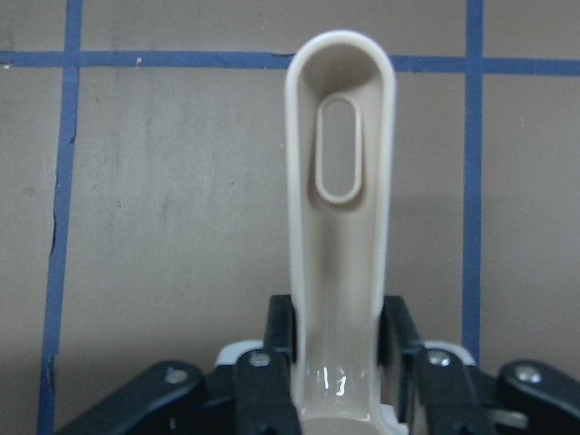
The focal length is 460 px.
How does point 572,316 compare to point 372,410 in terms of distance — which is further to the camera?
point 572,316

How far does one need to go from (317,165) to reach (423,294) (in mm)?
125

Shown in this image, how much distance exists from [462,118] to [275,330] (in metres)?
0.191

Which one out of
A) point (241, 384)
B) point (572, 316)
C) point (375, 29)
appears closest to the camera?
point (241, 384)

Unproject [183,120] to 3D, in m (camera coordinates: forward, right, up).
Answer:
(0.275, -0.063, 0.058)

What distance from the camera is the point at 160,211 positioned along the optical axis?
0.270m

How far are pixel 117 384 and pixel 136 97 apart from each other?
6.60 inches

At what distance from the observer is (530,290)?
9.69 inches

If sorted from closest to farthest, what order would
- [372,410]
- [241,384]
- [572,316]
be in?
[241,384] < [372,410] < [572,316]

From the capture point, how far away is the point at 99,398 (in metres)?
0.260

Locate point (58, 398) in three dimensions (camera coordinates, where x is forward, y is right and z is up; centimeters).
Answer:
(26.2, -13.1, -10.2)

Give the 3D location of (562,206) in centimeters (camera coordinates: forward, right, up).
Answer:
(25.0, 15.1, 0.6)

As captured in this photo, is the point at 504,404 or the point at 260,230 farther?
the point at 260,230

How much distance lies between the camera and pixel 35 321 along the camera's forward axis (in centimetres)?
26.9

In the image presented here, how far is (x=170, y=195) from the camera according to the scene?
0.270 m

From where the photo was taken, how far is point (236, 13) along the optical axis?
0.916 ft

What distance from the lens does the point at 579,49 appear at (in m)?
0.259

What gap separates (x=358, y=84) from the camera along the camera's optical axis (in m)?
0.158

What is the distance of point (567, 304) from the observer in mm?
244

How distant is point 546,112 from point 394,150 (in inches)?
3.50

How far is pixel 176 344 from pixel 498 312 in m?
0.178

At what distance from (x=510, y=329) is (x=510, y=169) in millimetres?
88

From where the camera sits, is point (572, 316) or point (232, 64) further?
point (232, 64)
